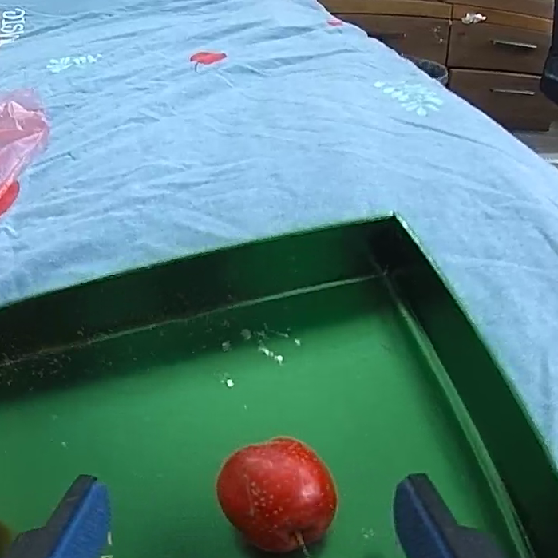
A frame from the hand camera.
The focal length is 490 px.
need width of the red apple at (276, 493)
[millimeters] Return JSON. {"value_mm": 31}
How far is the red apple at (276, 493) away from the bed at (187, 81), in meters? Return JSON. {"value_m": 0.421}
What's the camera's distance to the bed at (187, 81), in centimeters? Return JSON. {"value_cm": 41.8}
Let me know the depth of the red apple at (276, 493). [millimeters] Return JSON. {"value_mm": 127}
